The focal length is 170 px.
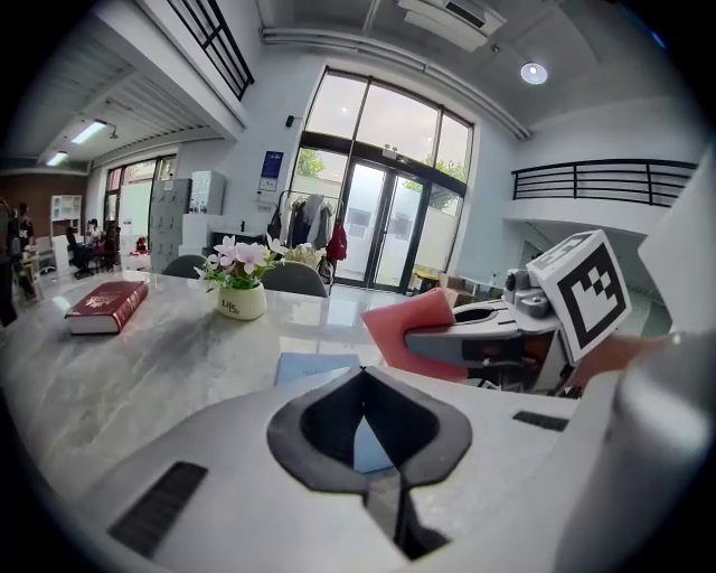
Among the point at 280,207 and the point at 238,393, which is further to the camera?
the point at 280,207

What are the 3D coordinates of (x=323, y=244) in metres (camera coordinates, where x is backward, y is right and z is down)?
(-2.539, -0.537, -0.615)

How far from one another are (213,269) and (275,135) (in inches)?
129.32

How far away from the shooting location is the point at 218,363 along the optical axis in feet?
0.75

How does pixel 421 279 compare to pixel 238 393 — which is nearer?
pixel 238 393

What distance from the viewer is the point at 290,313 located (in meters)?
0.46

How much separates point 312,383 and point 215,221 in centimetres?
332.0

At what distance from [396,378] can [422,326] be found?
0.08 metres

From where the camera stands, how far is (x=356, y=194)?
299.6 cm

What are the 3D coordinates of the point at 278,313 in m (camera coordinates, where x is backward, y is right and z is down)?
(-0.439, -0.224, 0.083)

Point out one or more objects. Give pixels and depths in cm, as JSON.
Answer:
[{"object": "notebook", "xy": [312, 366], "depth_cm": 27.9}]

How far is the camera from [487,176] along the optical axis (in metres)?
2.89

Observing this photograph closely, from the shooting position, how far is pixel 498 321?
11.4 cm

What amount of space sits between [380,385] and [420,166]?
3.98m

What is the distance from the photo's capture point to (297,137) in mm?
2261

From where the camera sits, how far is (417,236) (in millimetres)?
3344

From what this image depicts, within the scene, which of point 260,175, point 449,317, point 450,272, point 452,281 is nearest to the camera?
point 449,317

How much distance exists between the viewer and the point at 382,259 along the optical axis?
3.39 metres
